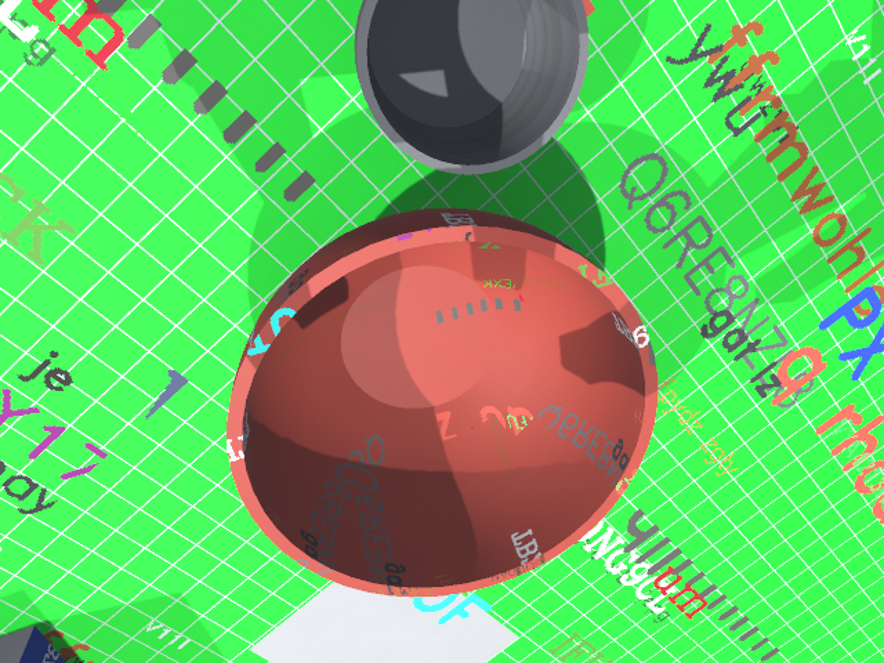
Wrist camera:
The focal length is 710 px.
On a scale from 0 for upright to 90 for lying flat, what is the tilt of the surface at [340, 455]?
~36 degrees
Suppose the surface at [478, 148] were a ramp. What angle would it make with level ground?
~86 degrees
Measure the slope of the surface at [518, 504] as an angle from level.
~77 degrees
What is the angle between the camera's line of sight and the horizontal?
~62 degrees
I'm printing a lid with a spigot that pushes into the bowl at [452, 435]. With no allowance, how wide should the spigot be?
~0.080 m
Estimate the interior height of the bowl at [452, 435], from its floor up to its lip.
~0.042 m
